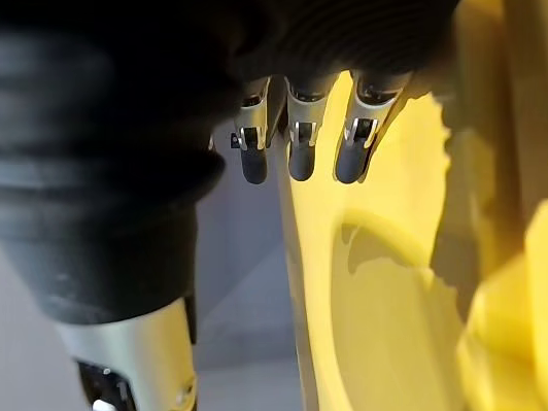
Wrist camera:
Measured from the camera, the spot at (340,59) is 7.4 cm away.
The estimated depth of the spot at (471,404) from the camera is 9.8 cm.
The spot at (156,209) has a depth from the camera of 5.2 cm.
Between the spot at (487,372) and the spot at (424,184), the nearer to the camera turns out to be the spot at (487,372).
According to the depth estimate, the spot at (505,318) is 8.3 cm from the camera.
